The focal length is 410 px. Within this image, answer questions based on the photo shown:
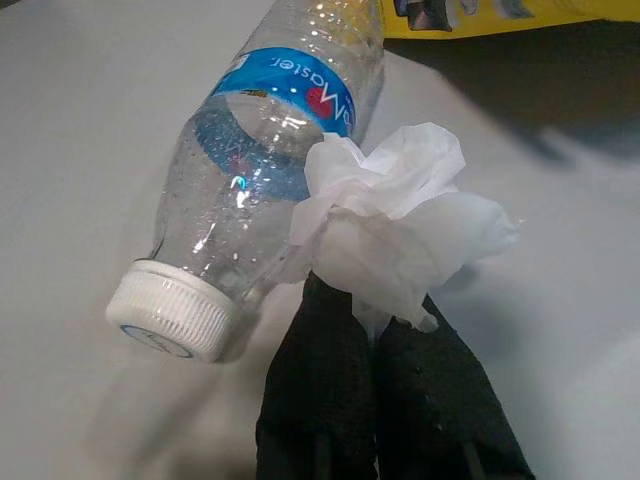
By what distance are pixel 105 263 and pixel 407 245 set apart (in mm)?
136

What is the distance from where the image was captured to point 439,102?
16.3cm

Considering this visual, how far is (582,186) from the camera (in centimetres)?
12.6

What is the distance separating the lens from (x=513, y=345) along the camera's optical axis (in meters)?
0.103

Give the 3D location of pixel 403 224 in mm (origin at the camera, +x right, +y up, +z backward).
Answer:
(15, 3, -78)

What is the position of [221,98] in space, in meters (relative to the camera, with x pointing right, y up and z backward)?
(-0.033, 0.047, -0.133)

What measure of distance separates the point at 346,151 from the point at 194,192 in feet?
0.154

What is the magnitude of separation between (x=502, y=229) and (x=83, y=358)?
13.8 cm

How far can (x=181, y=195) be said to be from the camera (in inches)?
4.77

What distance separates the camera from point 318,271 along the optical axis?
8.7 cm

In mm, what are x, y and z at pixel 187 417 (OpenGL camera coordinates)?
(-39, -51, -118)

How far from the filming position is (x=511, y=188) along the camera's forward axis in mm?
130

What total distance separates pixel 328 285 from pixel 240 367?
0.187 ft

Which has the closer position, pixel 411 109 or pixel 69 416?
pixel 69 416

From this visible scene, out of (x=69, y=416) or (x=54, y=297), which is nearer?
(x=69, y=416)

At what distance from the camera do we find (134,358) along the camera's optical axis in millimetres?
133

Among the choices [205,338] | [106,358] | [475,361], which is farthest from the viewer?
[106,358]

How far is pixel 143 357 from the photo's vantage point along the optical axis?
5.21 inches

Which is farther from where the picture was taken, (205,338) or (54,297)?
(54,297)

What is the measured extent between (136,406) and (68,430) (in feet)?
0.075

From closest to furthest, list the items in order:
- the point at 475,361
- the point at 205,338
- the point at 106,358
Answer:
the point at 475,361 < the point at 205,338 < the point at 106,358

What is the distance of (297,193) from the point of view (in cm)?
11.5
